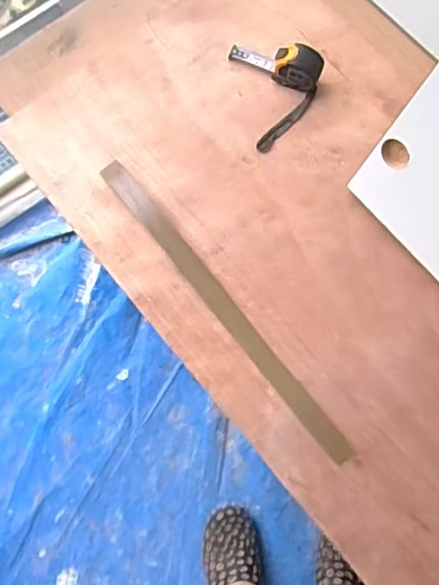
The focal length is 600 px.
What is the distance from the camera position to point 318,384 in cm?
68.9

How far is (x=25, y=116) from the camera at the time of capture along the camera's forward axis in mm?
767

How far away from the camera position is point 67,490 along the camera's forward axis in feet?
4.19

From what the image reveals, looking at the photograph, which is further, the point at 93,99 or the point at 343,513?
the point at 93,99

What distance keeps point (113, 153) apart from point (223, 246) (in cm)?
18.5

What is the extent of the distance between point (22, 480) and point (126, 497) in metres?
0.21

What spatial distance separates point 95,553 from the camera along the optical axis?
49.35 inches

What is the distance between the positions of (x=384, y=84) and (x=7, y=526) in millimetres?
1101

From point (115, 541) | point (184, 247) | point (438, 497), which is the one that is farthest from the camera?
point (115, 541)

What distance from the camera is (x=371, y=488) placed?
0.65 m

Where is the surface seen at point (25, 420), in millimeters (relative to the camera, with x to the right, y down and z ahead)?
(-401, 262, 1306)

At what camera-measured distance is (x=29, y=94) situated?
778 millimetres

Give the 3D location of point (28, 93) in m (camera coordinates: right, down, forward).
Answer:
(-0.251, -0.262, 0.778)

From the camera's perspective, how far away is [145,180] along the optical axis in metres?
0.74

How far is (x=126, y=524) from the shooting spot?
49.70 inches

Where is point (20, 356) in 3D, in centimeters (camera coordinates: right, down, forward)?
(-42.6, 13.3, 133.3)

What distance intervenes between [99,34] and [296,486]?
2.033 ft

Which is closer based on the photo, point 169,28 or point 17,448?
point 169,28

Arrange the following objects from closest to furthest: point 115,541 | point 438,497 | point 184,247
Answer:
point 438,497 → point 184,247 → point 115,541

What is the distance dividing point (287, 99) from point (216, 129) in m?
0.10

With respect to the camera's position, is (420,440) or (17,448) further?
(17,448)

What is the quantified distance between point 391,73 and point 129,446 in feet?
2.97

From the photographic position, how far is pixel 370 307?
2.301ft
